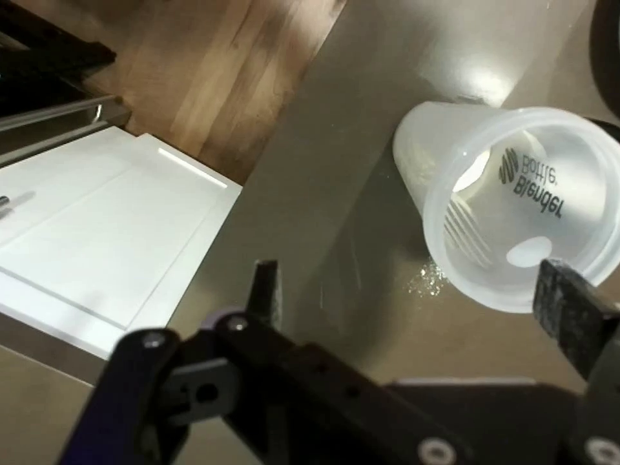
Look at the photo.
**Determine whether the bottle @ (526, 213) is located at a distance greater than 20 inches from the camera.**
no

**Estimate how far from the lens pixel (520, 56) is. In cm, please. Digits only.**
35.1

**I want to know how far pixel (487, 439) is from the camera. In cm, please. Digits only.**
8.1

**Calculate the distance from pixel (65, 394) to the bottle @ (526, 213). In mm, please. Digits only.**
446

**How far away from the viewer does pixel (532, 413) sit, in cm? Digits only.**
8.6

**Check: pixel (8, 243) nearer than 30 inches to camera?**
yes

